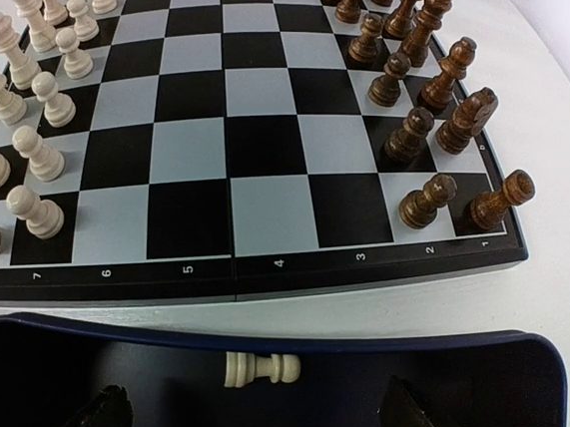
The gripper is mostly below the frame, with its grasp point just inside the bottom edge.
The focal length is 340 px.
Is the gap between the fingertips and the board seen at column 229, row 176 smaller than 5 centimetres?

no

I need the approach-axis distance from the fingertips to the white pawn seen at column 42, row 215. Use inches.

1.8 inches

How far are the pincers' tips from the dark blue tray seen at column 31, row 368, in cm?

7.8 centimetres

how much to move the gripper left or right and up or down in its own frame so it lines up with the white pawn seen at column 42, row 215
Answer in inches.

left 3.2 inches, up 1.7 inches

